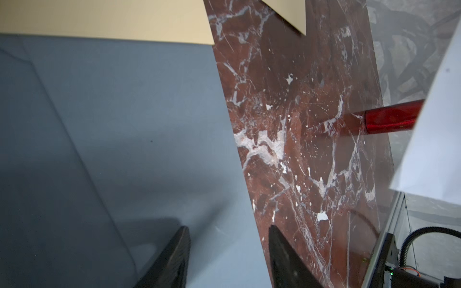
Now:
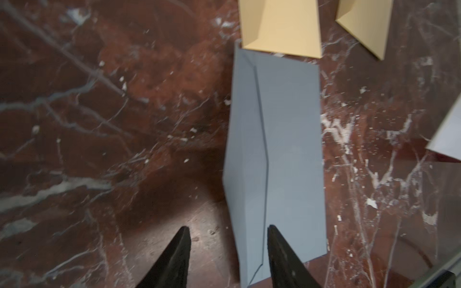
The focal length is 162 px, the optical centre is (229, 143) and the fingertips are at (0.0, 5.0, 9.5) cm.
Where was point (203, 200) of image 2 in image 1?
out of view
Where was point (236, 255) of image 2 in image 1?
out of view
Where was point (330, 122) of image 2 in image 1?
[254, 139]
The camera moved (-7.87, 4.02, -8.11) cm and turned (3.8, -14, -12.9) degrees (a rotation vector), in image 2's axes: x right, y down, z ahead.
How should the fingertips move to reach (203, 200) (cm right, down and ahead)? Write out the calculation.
Same point in image 1: out of view, so can't triangulate
Depth ≈ 14.6 cm
Right of the camera ≈ -2.3 cm
Down from the camera ≈ 4.9 cm
From the fingertips = (right, down, depth) - fingertips = (-2.3, 4.9, 14.6) - (0.0, 5.0, 9.5) = (-2.3, -0.1, 5.1) cm
Would the fingertips close on that exact spot? no
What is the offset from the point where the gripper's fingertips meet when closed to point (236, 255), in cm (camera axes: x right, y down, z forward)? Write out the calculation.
Same point in image 1: out of view, so can't triangulate
Depth ≈ 15.6 cm
Right of the camera ≈ 0.7 cm
Down from the camera ≈ 10.2 cm
From the fingertips = (right, down, depth) - fingertips = (0.7, 10.2, 15.6) - (0.0, 5.0, 9.5) = (0.7, 5.2, 6.1) cm
Would the fingertips close on that exact spot? no
